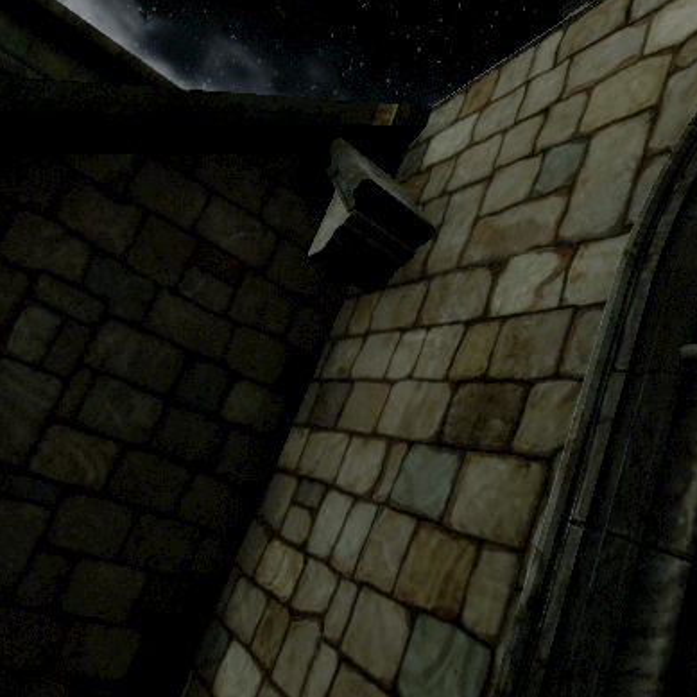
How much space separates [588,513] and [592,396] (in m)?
0.44

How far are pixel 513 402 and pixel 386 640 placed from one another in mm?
1204

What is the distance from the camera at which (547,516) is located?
199 cm

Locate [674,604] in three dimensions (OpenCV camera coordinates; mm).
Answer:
(1060, 830, 1722)

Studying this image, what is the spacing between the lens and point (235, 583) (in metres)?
3.93

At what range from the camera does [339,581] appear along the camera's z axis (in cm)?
295

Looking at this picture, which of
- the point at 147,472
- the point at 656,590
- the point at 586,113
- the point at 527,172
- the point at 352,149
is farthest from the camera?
the point at 352,149

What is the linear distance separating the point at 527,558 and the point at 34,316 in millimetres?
3109

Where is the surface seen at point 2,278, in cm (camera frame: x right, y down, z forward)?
(-197, -39, 354)

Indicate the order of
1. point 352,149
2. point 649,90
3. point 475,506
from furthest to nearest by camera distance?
point 352,149, point 649,90, point 475,506

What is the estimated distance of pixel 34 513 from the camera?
11.6 ft

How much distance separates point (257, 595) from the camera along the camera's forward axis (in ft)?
11.8

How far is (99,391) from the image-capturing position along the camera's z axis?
3.74 metres

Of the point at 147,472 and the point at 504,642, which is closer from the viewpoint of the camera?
the point at 504,642

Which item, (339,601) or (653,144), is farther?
(339,601)

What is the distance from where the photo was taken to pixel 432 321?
11.1ft

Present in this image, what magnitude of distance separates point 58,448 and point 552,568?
2.99 meters

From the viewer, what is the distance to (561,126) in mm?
3178

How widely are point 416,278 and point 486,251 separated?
666 mm

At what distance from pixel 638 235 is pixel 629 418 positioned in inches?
30.2

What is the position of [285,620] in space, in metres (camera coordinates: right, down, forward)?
(-0.34, 1.54, 3.20)

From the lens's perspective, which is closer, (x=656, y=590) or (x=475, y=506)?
(x=656, y=590)

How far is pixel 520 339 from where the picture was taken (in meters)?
2.65
